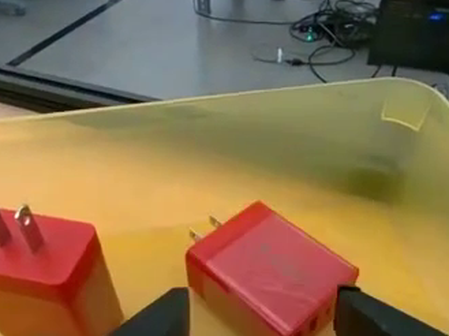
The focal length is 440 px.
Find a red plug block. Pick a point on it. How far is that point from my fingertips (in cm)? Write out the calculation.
Where the fingertips would meet: pixel (261, 306), depth ≈ 10.9 cm
Red plug block: pixel (266, 275), depth ≈ 17.2 cm
Forward = object depth − fingertip depth = 17.2 − 10.9 = 6.3 cm
Right of the fingertips ≈ 0.8 cm
Down from the fingertips ≈ -0.1 cm
Straight-line distance = √(forward² + right² + down²) = √(6.3² + 0.8² + (-0.1)²) = 6.4 cm
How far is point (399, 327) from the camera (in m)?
0.080
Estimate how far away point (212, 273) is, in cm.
17.5
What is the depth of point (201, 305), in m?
0.194
